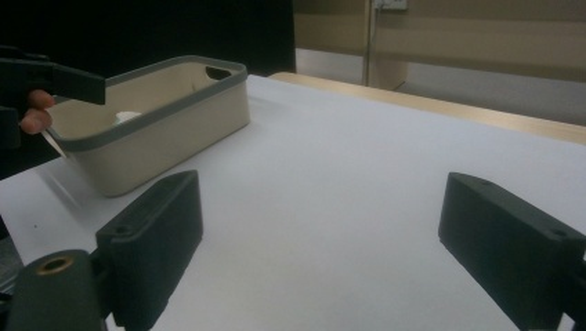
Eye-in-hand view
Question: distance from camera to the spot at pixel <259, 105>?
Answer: ~21.5 inches

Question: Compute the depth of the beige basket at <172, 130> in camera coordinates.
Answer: ~15.1 inches

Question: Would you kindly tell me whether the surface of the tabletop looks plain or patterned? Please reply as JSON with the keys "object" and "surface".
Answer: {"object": "tabletop", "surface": "plain"}

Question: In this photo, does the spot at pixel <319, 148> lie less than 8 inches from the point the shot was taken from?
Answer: no

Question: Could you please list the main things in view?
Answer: Bin, table, gripper jaws, fingertips, dark device

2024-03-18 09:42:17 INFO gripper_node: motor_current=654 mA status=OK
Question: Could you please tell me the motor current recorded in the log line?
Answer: 654 mA

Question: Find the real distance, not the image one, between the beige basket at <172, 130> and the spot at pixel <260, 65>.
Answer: ~44.2 inches

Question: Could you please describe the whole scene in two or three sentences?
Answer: A pale tabletop fills most of the view, with a beige open bin that has a grey rim standing towards the left. Dark gripper jaws reach in from both lower corners, and some fingertips and another dark device appear at the left edge. Behind the table there is a black area on the left and a beige and grey background on the right.

